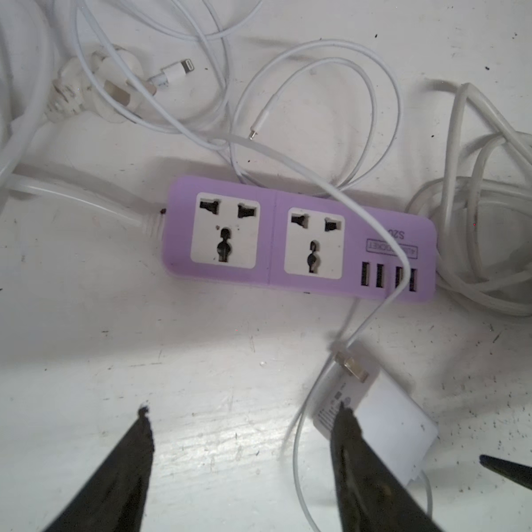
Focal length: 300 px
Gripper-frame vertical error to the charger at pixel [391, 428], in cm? In gripper coordinates, the vertical correction needed to align with the charger at pixel [391, 428] is 6.7 centimetres down.
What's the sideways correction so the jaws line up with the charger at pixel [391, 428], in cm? Approximately 8.7 centimetres to the right.
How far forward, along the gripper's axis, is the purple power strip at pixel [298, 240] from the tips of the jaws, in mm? Around 89 millimetres forward.
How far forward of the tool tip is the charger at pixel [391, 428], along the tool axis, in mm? 48 millimetres or so.
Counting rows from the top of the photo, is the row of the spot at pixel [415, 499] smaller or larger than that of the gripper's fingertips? The row number is larger for the spot at pixel [415, 499].
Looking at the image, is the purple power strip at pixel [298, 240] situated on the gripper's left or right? My answer: right.
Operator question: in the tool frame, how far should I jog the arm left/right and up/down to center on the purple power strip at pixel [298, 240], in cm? The gripper should go 3.4 centimetres to the right and 2.3 centimetres up.
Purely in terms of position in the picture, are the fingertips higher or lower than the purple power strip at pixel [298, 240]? In the picture, the fingertips appear lower than the purple power strip at pixel [298, 240].
